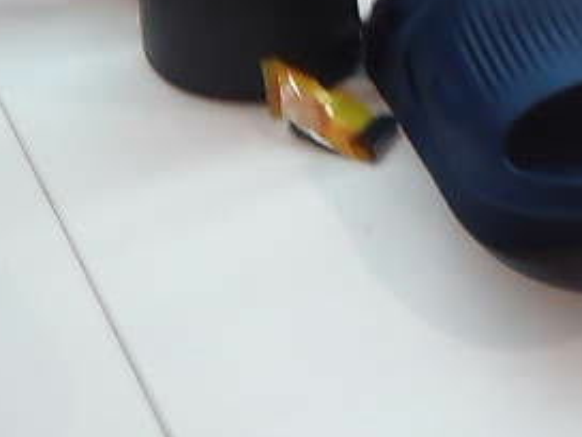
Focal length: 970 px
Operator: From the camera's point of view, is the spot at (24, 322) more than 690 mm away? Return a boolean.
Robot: false
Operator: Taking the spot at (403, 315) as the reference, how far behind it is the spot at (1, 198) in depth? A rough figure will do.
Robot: about 77 mm
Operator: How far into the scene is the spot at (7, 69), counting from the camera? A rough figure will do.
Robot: about 629 mm
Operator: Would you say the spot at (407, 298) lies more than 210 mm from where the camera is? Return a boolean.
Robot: true
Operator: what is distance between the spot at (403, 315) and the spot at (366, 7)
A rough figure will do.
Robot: about 303 mm
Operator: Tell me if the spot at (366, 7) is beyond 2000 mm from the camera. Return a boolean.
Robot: false
